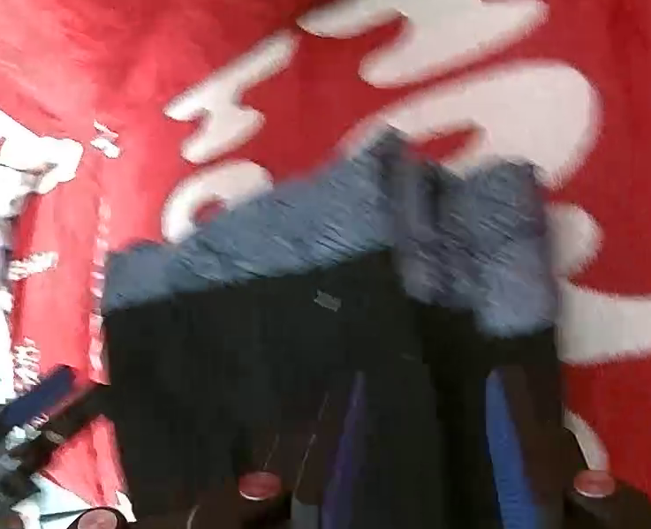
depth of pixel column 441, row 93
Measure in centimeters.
25 cm

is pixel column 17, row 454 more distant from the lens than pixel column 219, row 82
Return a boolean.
false

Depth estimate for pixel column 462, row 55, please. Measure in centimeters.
24 cm

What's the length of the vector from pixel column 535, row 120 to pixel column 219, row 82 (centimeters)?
27 cm

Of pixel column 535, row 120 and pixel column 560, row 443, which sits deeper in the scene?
pixel column 535, row 120

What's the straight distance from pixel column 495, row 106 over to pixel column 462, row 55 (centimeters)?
4 cm

